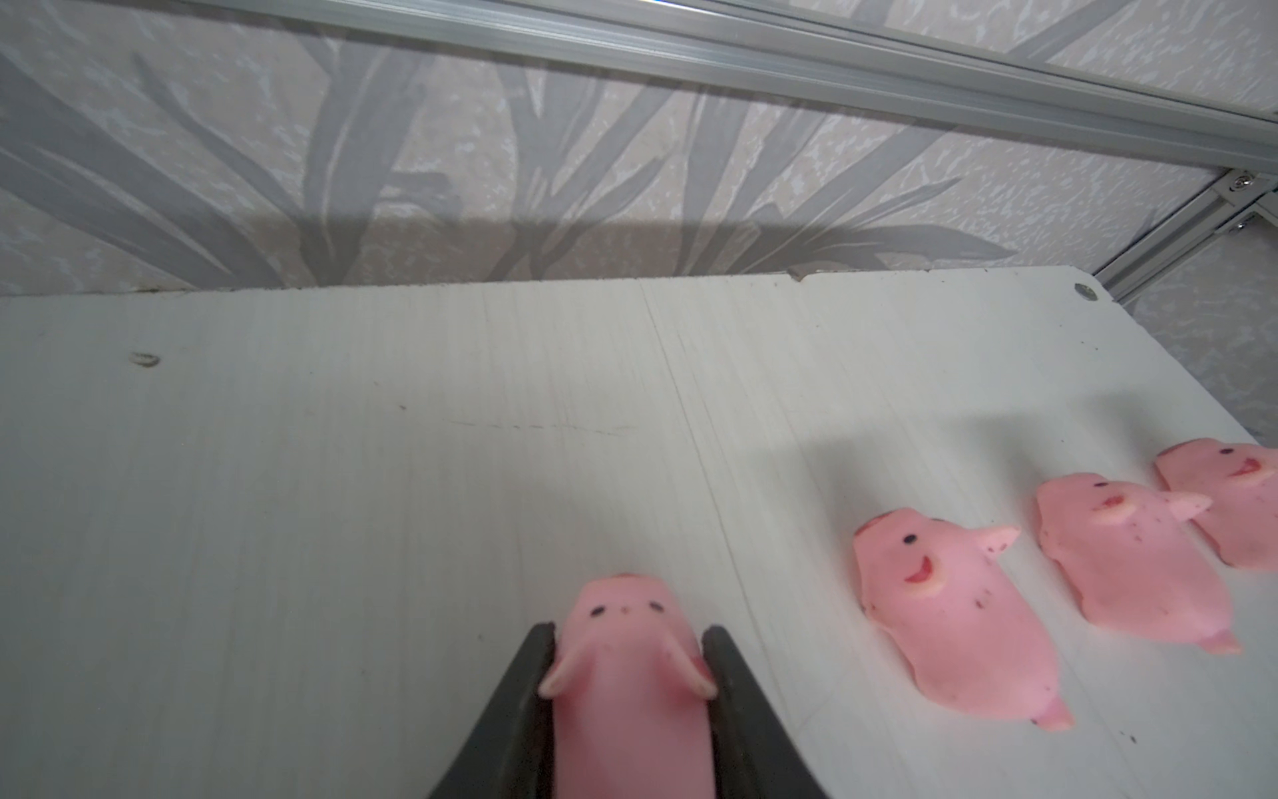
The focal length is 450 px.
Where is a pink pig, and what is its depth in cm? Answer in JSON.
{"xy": [626, 601], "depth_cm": 8.8}
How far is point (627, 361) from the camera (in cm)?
14.8
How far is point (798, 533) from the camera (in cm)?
12.9
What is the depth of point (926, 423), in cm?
16.3
